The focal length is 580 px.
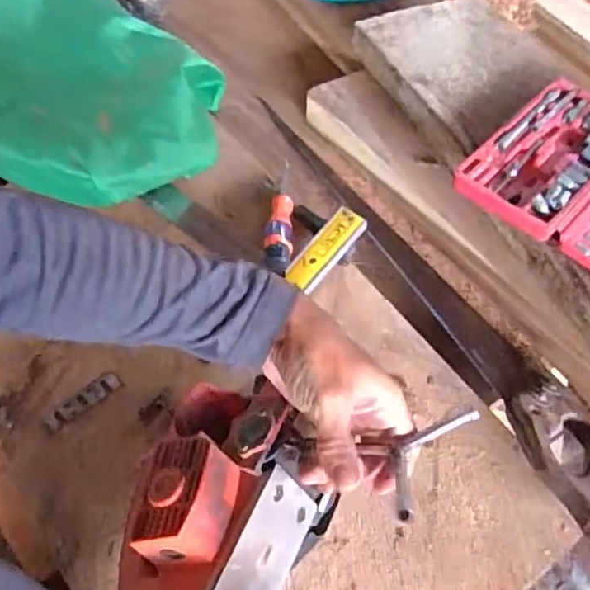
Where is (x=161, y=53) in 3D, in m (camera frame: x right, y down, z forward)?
(-0.158, -0.281, 0.738)

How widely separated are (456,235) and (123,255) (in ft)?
1.571

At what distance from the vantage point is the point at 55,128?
2.207 feet

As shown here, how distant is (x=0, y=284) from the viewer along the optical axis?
362 millimetres

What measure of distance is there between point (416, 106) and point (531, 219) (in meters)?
0.256

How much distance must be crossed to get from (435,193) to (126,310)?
49.9 centimetres

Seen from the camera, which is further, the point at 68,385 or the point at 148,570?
the point at 68,385

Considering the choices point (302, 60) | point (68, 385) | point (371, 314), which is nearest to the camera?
point (68, 385)

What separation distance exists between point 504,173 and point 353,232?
0.181 m

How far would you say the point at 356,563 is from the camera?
489 mm

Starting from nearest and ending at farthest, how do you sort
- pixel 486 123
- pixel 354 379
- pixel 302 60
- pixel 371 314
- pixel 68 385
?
1. pixel 354 379
2. pixel 68 385
3. pixel 371 314
4. pixel 486 123
5. pixel 302 60

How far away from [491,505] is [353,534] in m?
0.132

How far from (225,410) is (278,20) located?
0.810 m

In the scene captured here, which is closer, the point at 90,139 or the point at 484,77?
the point at 90,139

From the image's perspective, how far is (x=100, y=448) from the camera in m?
0.552

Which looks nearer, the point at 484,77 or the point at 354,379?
the point at 354,379

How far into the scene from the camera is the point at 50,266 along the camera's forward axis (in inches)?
14.72

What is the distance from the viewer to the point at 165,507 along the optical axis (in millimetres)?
375

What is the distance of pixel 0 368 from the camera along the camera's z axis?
599 mm

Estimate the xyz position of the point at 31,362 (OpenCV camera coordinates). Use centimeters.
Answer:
(-27.2, 7.2, 60.3)

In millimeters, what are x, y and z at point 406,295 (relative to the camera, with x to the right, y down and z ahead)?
(137, 4, 717)

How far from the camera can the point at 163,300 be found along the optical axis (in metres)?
0.388

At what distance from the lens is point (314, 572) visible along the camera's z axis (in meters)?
0.485
